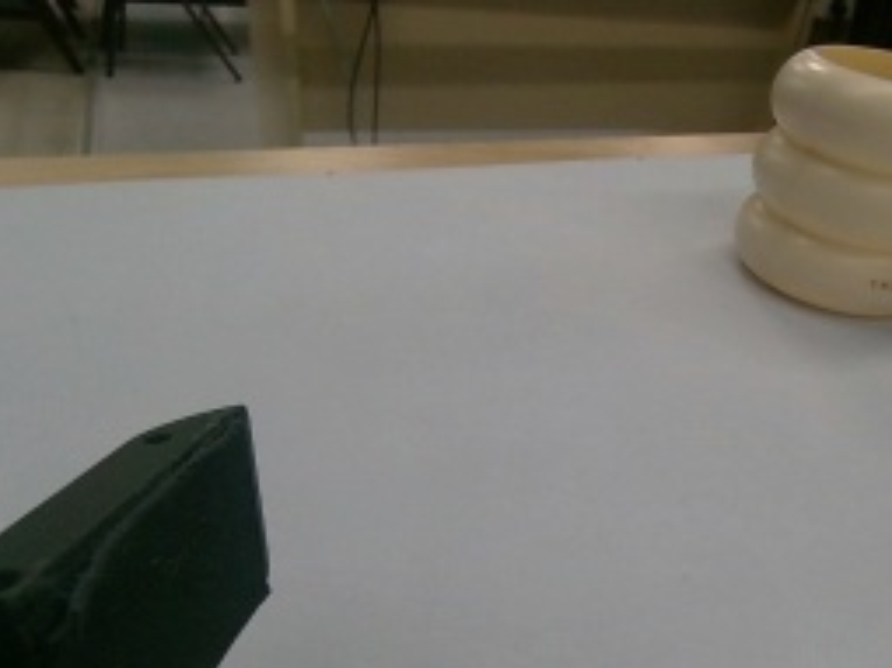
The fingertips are 9 centimetres off the work surface.
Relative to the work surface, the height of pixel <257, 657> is 0 centimetres.
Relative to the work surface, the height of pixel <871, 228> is 4 centimetres.
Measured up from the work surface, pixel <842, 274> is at 2 centimetres.
